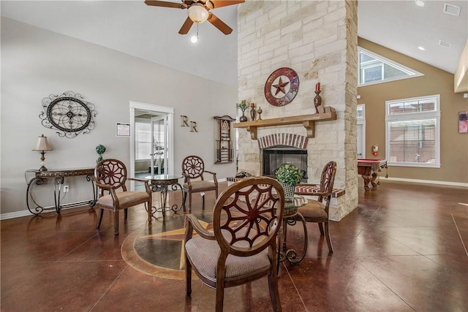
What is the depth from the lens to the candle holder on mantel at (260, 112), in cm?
431.6
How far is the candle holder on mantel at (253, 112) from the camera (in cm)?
439.1
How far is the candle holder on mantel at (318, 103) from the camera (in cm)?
341.0
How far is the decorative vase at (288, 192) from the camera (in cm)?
198.3
